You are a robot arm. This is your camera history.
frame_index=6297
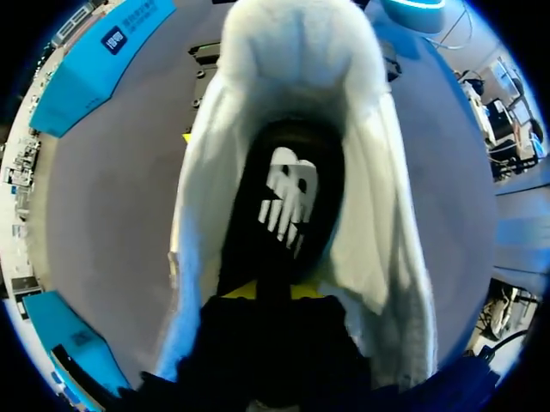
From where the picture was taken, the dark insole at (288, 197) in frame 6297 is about 11.3 cm away.
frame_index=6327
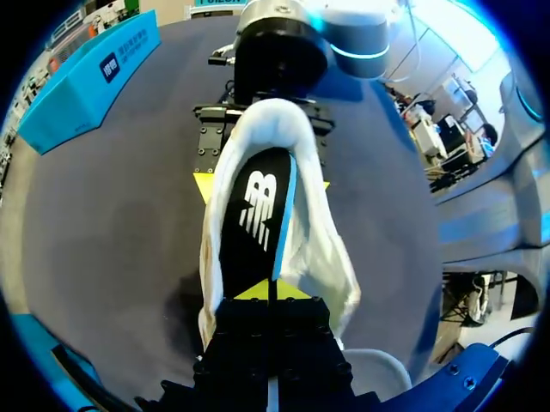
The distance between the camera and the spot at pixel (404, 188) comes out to 25.2 cm.
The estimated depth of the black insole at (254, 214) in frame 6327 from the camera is 11.3 cm.
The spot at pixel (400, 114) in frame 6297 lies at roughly 13.6 cm from the camera.
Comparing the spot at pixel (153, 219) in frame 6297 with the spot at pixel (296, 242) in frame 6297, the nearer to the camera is the spot at pixel (296, 242) in frame 6297.
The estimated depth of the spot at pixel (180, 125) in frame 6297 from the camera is 14.7 cm.
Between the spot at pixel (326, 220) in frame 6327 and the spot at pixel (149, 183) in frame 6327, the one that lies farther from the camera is the spot at pixel (149, 183) in frame 6327.
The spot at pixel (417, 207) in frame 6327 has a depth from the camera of 24.9 cm.
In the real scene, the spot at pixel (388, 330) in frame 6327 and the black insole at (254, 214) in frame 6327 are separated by 25.8 cm, point to point.
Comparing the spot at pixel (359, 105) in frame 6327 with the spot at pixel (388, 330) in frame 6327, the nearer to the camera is the spot at pixel (388, 330) in frame 6327.
